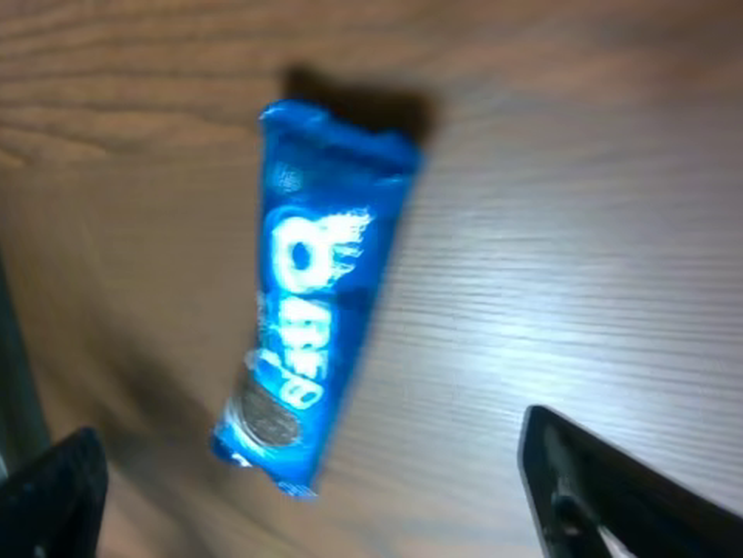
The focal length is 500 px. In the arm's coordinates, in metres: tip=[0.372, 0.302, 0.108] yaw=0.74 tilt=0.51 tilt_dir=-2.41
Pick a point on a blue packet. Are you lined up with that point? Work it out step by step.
Blue packet: at (339, 169)
Going straight down, the gripper lands at: (453, 258)
Offset right in the picture: about -0.036 m
Offset up in the picture: about 0.033 m
Picture right, in the arm's axes = (cos(yaw), sin(yaw)) = (cos(0.74), sin(0.74)) = (0.738, 0.674)
Picture up, in the arm's axes = (-sin(yaw), cos(yaw)) = (-0.674, 0.738)
Move = offset right * picture right + offset up * picture up = -0.036 * (0.738, 0.674) + 0.033 * (-0.674, 0.738) = (-0.049, 0.000) m
Goal = tip + move = (0.372, 0.302) + (-0.049, 0.000) = (0.323, 0.302) m
Length of the move = sqrt((-0.049)^2 + 0.000^2) = 0.049 m
Lined up (within 0.02 m)? 0.049 >= 0.02, so no
